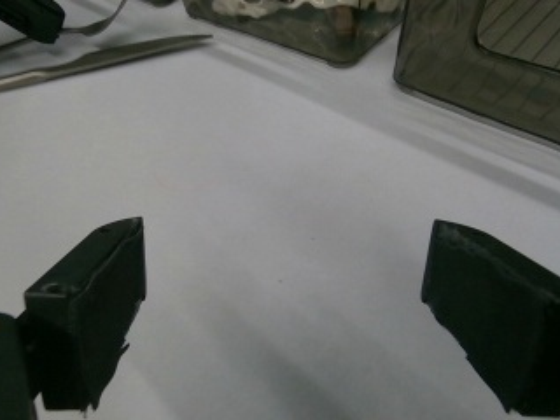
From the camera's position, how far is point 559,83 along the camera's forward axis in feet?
0.499

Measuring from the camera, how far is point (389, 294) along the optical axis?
138mm

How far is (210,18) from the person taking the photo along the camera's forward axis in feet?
0.872

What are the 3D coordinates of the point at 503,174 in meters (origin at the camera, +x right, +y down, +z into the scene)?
(0.091, -0.015, 0.164)

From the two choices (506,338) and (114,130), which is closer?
(506,338)

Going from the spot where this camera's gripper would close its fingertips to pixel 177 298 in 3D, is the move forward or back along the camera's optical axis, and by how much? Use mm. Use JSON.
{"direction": "forward", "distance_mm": 32}

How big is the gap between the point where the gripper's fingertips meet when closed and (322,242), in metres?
0.045

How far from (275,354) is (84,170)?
141mm

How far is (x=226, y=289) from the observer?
0.145 m

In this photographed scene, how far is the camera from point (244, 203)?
169mm

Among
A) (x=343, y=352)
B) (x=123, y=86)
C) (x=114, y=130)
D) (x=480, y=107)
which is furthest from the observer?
(x=123, y=86)

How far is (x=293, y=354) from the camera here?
0.422ft

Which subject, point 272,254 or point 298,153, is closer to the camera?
point 272,254

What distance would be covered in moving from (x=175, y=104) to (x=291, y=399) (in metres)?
0.170

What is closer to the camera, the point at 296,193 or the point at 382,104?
the point at 296,193

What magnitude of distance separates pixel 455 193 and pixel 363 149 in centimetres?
4.4

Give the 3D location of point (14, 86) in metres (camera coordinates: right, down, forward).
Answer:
(-0.189, -0.088, 0.253)

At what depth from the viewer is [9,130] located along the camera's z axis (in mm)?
226

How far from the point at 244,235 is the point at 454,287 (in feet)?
0.294

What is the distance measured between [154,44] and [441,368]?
24.8cm

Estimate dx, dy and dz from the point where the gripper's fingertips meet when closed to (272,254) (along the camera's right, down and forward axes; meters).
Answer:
(-0.002, 0.011, 0.040)

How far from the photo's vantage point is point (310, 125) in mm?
195

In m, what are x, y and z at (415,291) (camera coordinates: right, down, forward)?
(0.047, 0.029, 0.138)

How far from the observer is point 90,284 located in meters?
0.062

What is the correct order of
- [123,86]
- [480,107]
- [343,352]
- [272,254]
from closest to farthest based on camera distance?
[343,352]
[272,254]
[480,107]
[123,86]

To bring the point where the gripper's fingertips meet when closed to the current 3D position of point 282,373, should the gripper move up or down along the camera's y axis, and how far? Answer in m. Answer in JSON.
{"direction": "down", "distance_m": 0.047}

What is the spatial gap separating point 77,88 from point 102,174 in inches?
3.64
